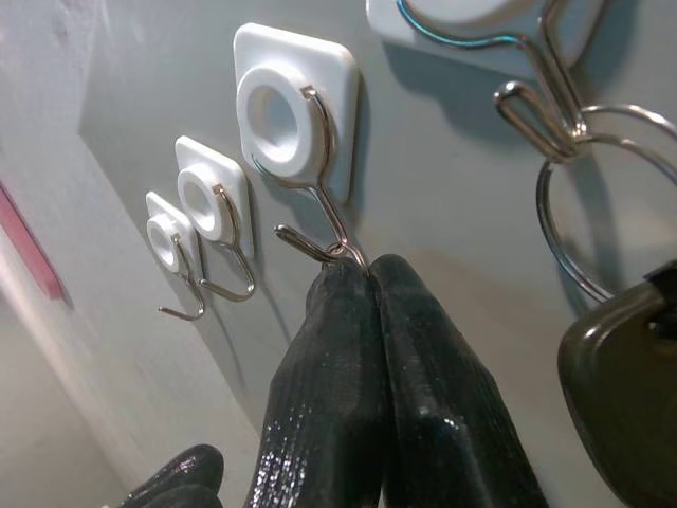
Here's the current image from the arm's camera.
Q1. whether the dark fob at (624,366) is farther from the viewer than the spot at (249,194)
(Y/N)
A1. N.

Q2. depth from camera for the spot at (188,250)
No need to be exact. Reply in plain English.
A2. The camera is separated from the spot at (188,250) by 19 cm.

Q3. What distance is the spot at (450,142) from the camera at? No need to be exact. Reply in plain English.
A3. Relative to the camera, the spot at (450,142) sits at a depth of 8 cm.

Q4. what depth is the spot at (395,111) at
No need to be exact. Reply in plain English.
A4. The depth of the spot at (395,111) is 9 cm.

